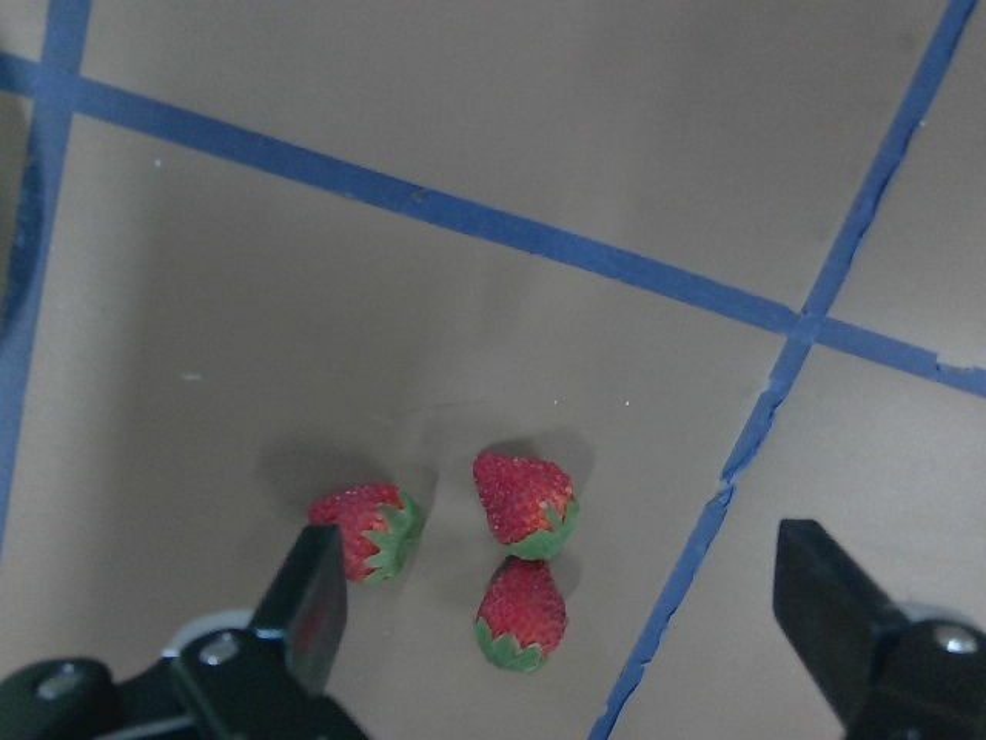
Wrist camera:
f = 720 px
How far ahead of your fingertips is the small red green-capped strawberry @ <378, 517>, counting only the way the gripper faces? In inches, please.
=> 2.4 inches
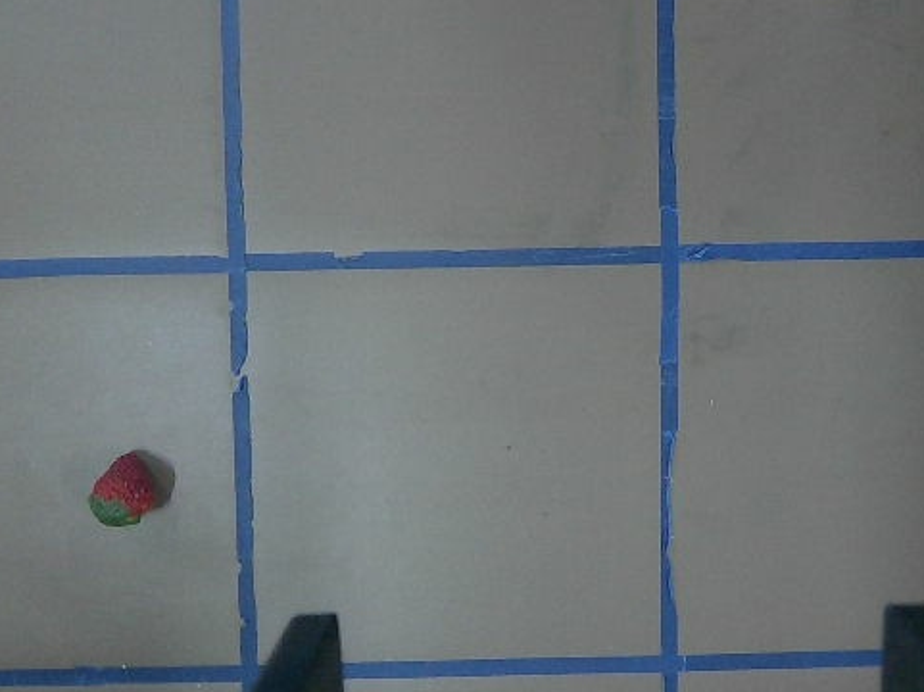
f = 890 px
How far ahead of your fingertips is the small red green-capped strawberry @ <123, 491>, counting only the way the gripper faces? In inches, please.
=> 12.4 inches
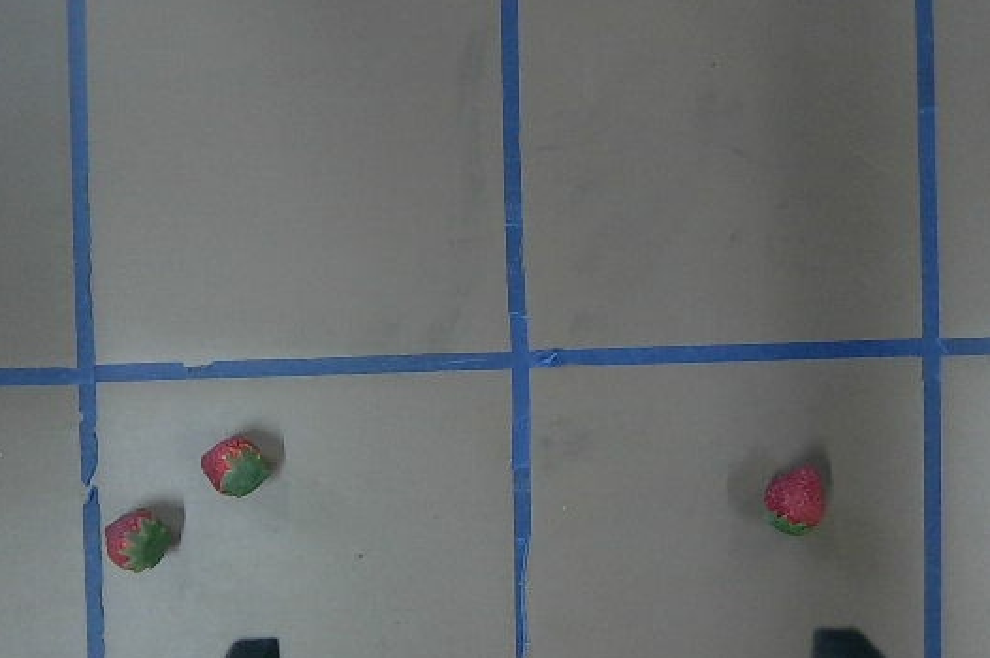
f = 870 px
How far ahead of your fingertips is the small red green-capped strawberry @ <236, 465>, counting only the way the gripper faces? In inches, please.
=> 11.8 inches
